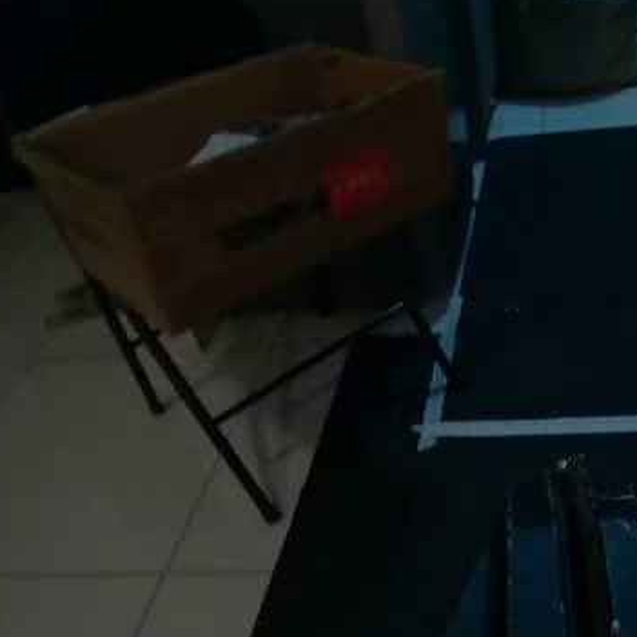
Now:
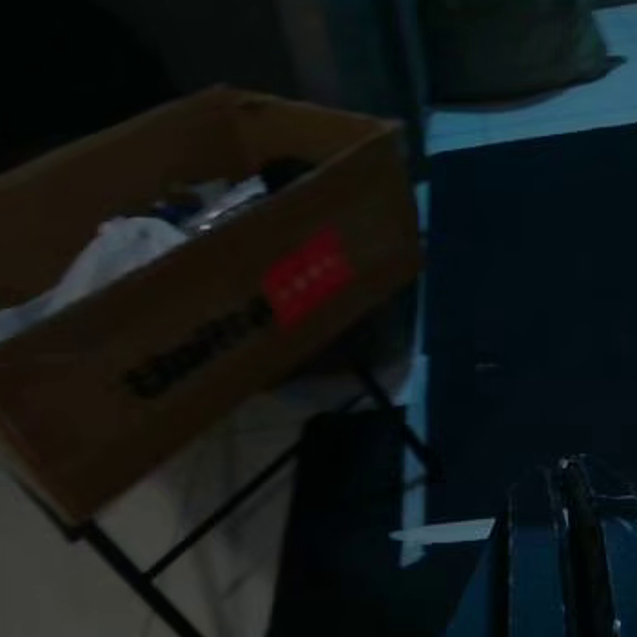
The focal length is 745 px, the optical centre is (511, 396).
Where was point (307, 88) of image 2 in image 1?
[379, 53]
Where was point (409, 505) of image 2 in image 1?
[430, 406]
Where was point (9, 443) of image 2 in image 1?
[135, 265]
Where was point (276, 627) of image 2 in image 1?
[311, 483]
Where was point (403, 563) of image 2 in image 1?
[420, 448]
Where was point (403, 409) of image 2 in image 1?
[438, 336]
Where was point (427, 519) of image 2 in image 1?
[443, 418]
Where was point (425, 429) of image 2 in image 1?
[452, 350]
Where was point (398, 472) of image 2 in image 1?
[426, 382]
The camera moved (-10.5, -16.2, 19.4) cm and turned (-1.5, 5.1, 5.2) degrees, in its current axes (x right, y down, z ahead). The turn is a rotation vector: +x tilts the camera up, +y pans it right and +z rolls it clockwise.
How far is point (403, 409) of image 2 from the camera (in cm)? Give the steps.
In image 1: (438, 336)
Lens distortion: small
Corrected for the turn = (438, 336) rotated by (1.5, -5.1, -5.2) degrees = (364, 325)
Disparity in y = 325 - 409 = -84 px
Pixels from centre = 325 - 396 = -71 px
Depth = (focal length * move down - pixels from centre * move ahead) / disparity = (745 * (-16.2) - (-71) * 19.4) / (-84) = (-12069 - (-1377.4)) / (-84) = -10691.6 / (-84) = 127.3 cm
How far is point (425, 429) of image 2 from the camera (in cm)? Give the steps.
In image 1: (452, 350)
Lens distortion: small
Corrected for the turn = (452, 350) rotated by (1.5, -5.1, -5.2) degrees = (380, 338)
Disparity in y = 338 - 429 = -91 px
Pixels from centre = 338 - 396 = -58 px
Depth = (focal length * move down - pixels from centre * move ahead) / disparity = (745 * (-16.2) - (-58) * 19.4) / (-91) = (-12069 - (-1125.2)) / (-91) = -10943.8 / (-91) = 120.3 cm
